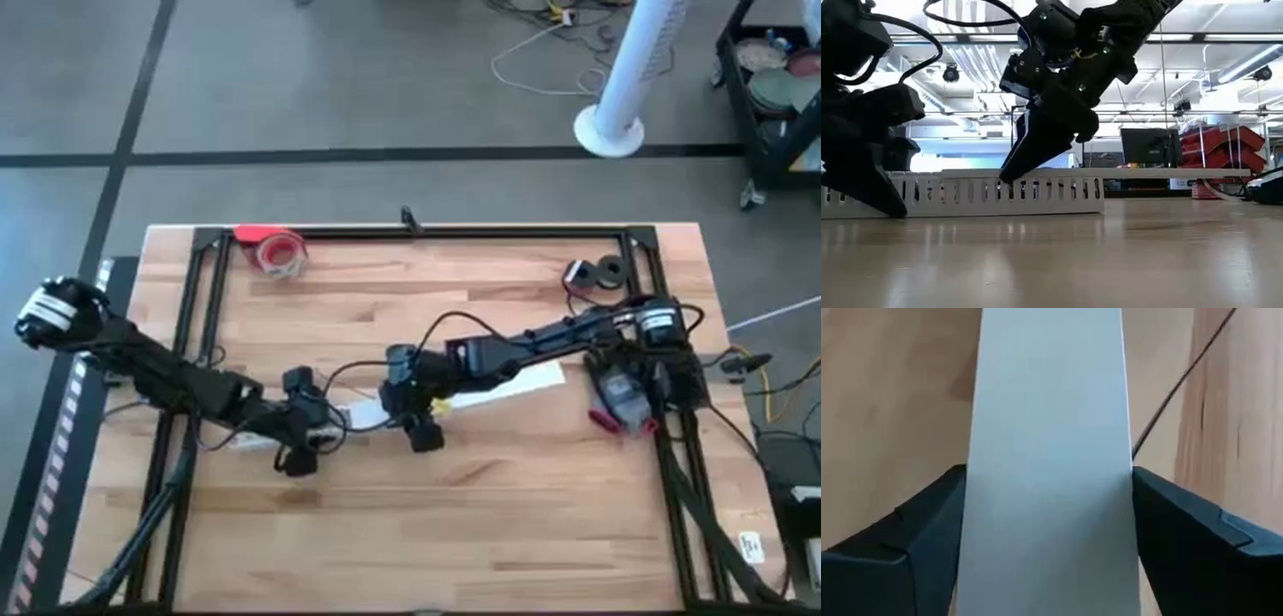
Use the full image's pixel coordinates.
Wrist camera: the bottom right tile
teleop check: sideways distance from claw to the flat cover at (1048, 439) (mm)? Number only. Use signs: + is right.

-5

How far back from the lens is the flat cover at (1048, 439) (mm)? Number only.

93

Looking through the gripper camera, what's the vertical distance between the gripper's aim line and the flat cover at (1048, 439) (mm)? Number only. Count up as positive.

20

